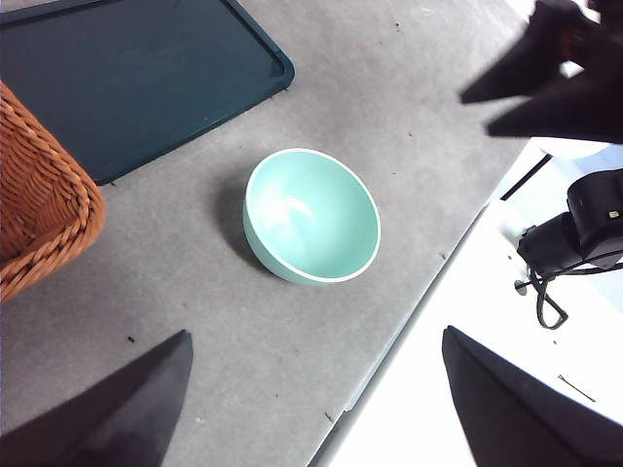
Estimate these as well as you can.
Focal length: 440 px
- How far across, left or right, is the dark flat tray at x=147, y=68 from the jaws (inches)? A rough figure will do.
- Left: 6 inches.
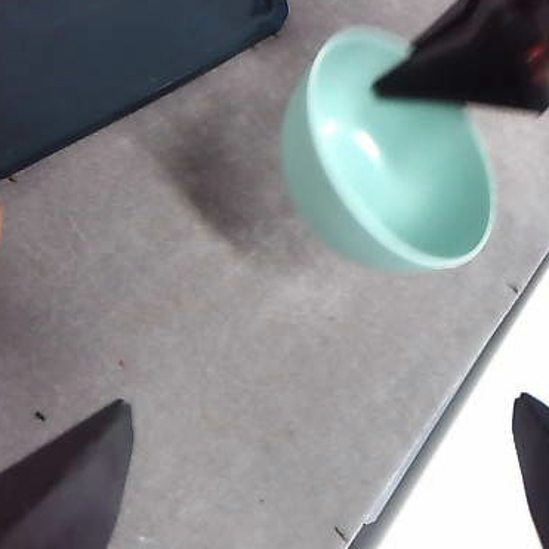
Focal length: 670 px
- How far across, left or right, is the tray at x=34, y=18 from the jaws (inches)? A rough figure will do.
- Left: 7 inches.
